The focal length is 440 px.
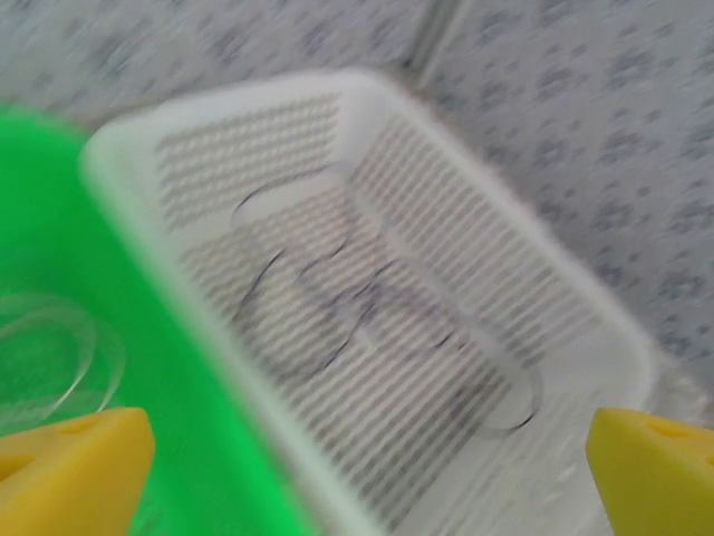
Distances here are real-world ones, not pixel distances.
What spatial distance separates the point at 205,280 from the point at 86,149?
4.98 inches

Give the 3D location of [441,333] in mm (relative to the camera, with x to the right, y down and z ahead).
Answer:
(70, 58, 391)

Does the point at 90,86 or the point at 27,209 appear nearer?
the point at 27,209

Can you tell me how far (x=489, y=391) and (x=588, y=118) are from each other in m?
0.375

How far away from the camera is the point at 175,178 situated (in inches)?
12.19

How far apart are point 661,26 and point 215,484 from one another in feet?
1.906

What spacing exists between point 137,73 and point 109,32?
0.047 meters

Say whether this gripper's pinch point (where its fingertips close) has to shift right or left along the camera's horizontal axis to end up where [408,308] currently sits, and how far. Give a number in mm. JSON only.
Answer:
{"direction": "right", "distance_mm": 40}

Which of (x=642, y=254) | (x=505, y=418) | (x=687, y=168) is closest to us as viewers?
(x=505, y=418)

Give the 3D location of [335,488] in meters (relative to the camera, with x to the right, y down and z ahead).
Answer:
(-0.012, 0.100, 0.197)

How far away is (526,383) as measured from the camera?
390mm

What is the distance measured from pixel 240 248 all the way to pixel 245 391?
0.589ft

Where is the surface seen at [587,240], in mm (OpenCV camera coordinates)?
(309, -38, 597)

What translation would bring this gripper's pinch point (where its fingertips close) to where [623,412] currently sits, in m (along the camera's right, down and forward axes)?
(0.050, -0.007, -0.008)

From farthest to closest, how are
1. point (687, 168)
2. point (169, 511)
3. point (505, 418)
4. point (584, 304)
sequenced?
point (687, 168) → point (505, 418) → point (584, 304) → point (169, 511)

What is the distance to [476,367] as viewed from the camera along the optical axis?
0.385 meters

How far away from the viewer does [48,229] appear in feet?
0.946

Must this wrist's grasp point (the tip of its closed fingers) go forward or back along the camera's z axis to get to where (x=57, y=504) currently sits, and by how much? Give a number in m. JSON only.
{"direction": "back", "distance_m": 0.025}

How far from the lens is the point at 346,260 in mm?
396

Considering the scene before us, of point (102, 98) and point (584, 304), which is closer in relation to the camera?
point (584, 304)

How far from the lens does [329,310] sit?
1.188 feet

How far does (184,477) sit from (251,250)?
0.178m

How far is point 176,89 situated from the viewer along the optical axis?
1.499 ft

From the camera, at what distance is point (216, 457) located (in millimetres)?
209

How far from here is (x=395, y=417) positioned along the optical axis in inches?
13.13

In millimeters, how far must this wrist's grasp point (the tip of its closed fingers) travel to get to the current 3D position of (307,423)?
234

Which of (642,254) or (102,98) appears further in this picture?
(642,254)
